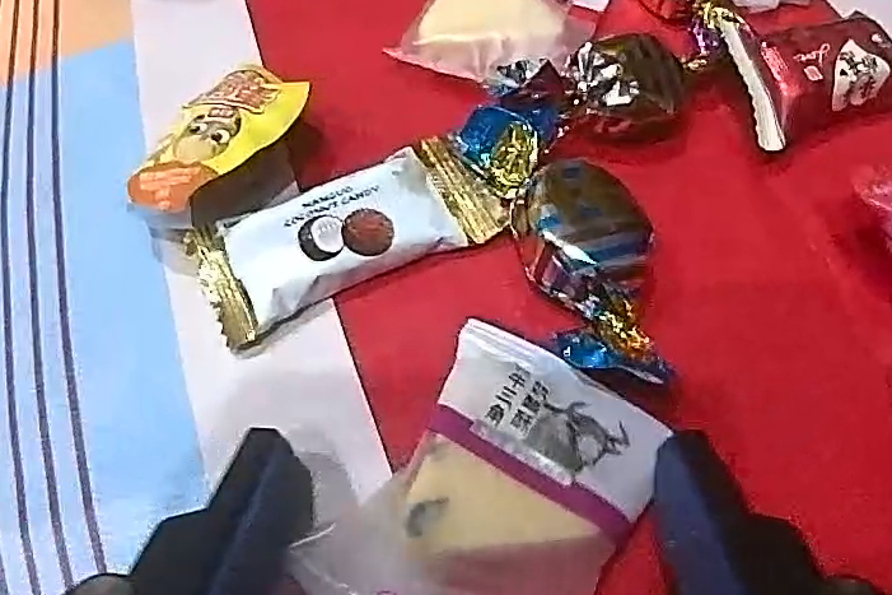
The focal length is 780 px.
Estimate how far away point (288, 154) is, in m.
0.160
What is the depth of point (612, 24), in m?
0.190
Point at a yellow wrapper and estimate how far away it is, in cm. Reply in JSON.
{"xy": [246, 108], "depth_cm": 14.3}
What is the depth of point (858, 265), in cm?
15.4
